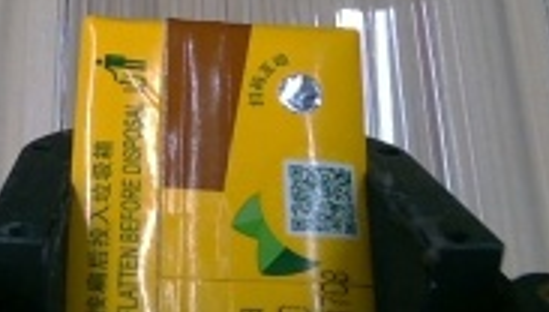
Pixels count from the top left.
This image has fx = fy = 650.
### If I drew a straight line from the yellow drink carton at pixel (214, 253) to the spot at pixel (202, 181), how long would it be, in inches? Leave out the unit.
0.3

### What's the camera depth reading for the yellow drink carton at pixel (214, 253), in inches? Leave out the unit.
2.8

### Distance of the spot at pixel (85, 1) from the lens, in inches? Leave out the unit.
10.7

